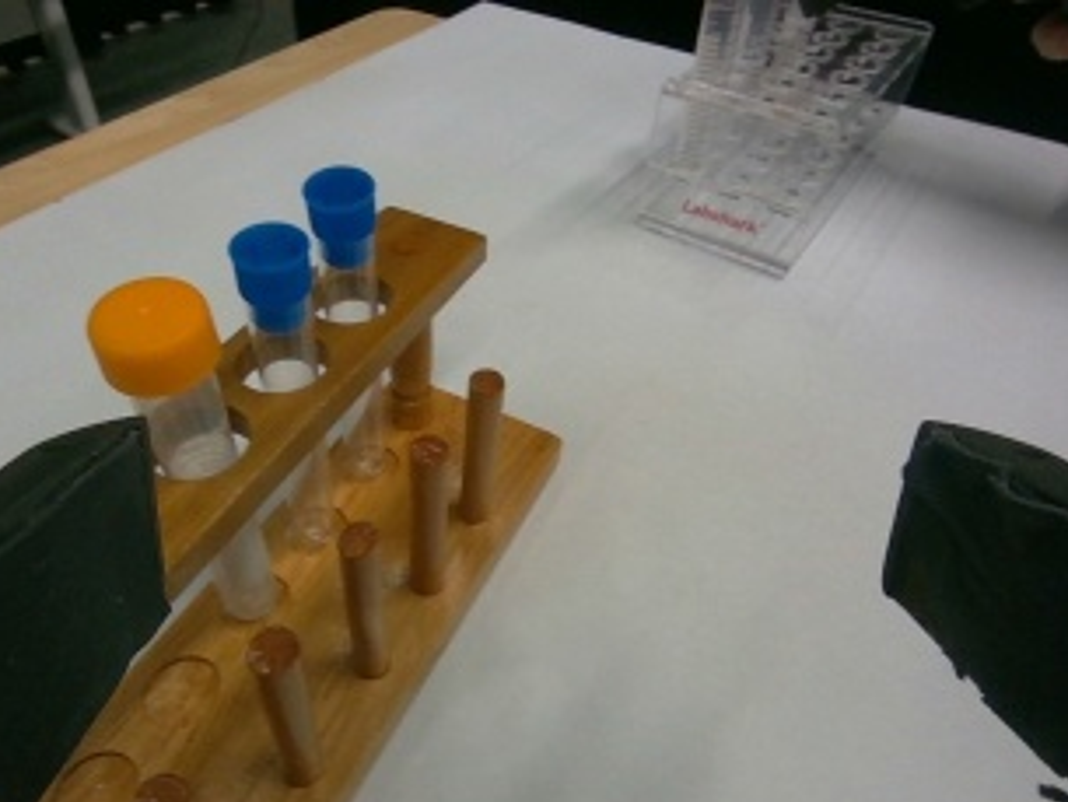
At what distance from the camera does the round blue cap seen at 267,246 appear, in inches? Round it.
6 in
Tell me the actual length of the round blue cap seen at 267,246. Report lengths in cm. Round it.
2 cm
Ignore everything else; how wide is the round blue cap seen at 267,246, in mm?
15 mm
